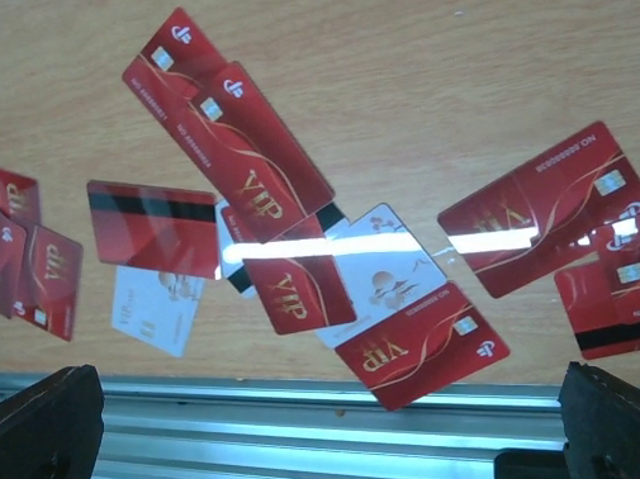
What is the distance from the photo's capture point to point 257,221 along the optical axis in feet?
0.907

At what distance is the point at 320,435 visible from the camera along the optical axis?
33.0 centimetres

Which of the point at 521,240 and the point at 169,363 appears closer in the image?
the point at 521,240

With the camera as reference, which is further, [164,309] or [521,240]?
[164,309]

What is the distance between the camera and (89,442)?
0.094 meters

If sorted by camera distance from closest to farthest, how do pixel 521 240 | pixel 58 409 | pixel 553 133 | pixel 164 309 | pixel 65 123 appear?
1. pixel 58 409
2. pixel 553 133
3. pixel 521 240
4. pixel 65 123
5. pixel 164 309

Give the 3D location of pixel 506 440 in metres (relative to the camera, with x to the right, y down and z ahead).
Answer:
(0.108, 0.116, 0.290)

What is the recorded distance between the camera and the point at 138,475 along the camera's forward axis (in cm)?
40.0

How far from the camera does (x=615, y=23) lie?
0.631 feet

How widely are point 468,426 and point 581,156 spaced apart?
0.170 metres

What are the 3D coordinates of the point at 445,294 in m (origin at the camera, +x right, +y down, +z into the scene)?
(0.066, 0.029, 0.263)

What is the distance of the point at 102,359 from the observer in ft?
1.184

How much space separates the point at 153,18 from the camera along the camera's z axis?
0.804 ft

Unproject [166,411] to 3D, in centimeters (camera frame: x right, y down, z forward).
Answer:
(-11.1, 12.4, 36.6)

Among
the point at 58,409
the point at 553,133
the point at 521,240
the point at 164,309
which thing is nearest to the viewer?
the point at 58,409

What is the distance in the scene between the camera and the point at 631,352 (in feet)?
0.814

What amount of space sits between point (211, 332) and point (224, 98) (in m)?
0.150

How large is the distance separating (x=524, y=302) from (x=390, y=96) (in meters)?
0.123

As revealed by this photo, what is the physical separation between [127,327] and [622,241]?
0.298m

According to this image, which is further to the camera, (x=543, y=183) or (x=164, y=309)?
(x=164, y=309)

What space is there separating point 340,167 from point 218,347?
0.149 m

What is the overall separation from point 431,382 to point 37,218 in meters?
0.267

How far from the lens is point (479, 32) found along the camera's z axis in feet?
0.681
